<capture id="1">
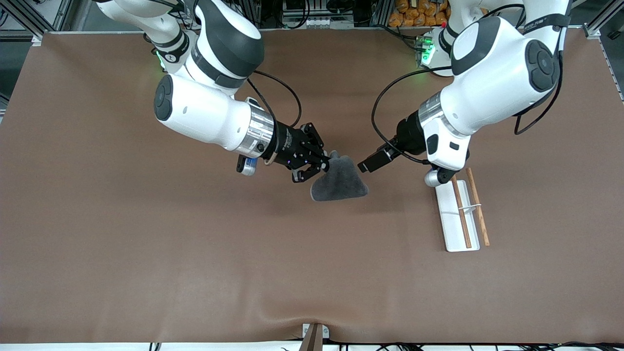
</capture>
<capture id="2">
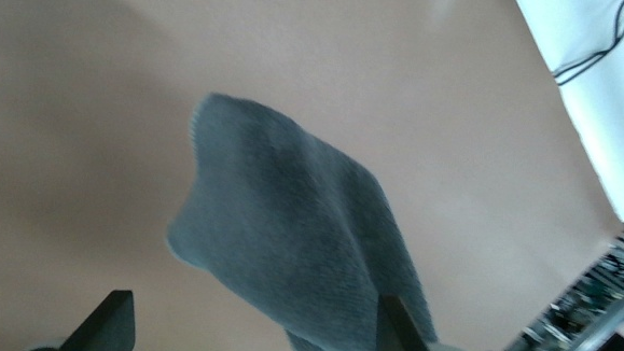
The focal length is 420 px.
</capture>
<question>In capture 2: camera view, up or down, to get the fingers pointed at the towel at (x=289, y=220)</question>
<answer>up</answer>
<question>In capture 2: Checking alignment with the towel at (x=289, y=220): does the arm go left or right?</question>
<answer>right</answer>
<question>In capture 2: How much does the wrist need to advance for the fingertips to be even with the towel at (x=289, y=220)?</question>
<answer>22 mm</answer>
